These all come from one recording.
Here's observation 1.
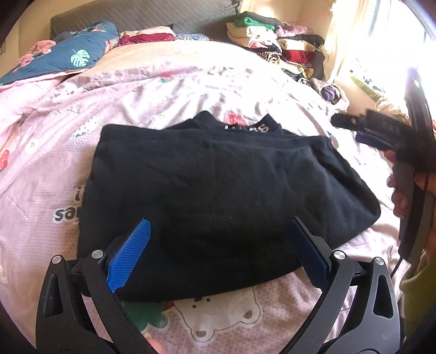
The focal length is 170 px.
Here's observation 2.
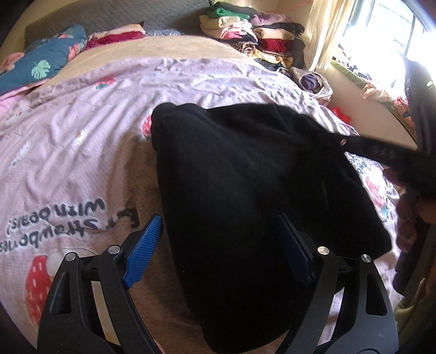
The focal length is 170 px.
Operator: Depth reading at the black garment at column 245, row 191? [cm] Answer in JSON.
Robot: {"value_cm": 13}
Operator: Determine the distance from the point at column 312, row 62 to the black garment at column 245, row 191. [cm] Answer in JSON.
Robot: {"value_cm": 179}
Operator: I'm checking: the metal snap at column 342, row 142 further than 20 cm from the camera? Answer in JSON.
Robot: {"value": false}
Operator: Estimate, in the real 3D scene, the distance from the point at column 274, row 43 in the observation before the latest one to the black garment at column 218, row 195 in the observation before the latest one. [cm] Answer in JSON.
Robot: {"value_cm": 166}
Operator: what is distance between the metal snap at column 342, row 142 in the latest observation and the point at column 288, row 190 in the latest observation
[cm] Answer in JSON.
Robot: {"value_cm": 8}
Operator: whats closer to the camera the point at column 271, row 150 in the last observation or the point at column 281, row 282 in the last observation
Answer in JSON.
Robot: {"value": "point at column 281, row 282 in the last observation"}
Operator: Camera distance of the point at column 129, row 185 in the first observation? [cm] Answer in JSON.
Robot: {"value_cm": 15}
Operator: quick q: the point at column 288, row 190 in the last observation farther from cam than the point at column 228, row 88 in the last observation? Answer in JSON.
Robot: {"value": false}
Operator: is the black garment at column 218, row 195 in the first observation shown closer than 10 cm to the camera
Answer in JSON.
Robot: {"value": false}
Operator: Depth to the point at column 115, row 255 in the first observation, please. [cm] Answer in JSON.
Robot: {"value_cm": 7}
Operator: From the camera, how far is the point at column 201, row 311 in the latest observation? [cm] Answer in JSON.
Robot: {"value_cm": 9}
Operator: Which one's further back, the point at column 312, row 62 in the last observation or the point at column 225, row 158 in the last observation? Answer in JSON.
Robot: {"value": "point at column 312, row 62 in the last observation"}
